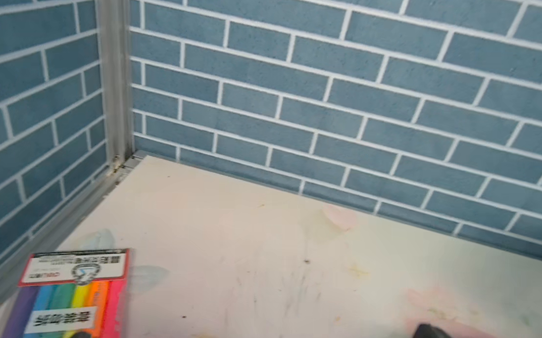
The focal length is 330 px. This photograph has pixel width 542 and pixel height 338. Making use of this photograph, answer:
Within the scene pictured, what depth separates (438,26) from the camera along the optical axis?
0.389 m

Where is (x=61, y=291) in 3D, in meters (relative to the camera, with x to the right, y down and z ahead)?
(-0.195, 0.105, 0.302)

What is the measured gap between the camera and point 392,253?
439mm

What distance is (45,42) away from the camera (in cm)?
35.9

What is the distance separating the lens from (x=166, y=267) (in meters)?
0.352

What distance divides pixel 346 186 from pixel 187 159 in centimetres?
25.0

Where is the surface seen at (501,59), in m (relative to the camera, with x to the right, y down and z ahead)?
(0.275, -0.124, 0.401)

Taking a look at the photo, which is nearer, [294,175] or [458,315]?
[458,315]

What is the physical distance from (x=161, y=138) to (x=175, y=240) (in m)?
0.213

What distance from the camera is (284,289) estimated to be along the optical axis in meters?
0.362

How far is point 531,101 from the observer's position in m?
0.421

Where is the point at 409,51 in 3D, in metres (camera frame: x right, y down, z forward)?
(0.169, -0.136, 0.406)

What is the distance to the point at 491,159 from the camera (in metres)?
0.465

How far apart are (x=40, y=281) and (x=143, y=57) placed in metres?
0.310

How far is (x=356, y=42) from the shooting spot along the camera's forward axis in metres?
0.413

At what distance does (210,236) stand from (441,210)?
1.148 feet

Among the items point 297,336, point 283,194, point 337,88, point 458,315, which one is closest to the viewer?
point 297,336

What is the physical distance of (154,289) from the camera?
1.077 feet

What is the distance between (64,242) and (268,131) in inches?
11.38

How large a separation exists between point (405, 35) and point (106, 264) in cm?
41.6

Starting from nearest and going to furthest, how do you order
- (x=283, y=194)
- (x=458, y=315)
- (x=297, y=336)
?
(x=297, y=336) → (x=458, y=315) → (x=283, y=194)

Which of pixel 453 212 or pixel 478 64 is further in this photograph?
pixel 453 212

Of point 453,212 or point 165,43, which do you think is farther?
point 453,212
